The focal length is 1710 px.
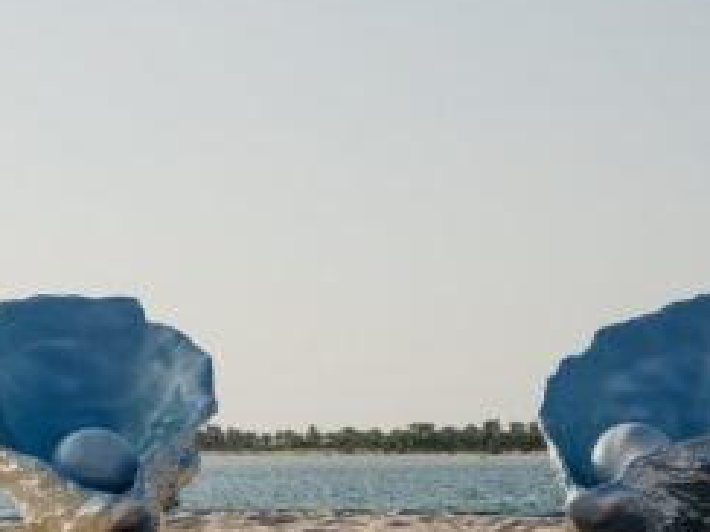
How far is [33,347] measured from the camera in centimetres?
1225

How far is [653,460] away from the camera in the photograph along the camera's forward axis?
33.3 feet

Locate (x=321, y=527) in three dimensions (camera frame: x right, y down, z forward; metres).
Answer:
(-0.23, 1.82, 11.83)

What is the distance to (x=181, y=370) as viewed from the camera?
12.0 meters

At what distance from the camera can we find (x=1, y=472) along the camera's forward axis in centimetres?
1046

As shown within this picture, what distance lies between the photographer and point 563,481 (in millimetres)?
11308

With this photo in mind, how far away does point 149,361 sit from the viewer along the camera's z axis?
40.2 ft

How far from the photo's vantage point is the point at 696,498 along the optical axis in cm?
1018

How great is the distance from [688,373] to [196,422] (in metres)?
3.51

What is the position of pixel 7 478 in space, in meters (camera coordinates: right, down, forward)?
(-2.13, 1.30, 10.38)

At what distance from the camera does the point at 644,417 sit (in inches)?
470

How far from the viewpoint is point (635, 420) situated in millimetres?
11954

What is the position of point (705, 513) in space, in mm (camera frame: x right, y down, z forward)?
(2074, 1468, 10213)

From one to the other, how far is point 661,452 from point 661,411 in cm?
174
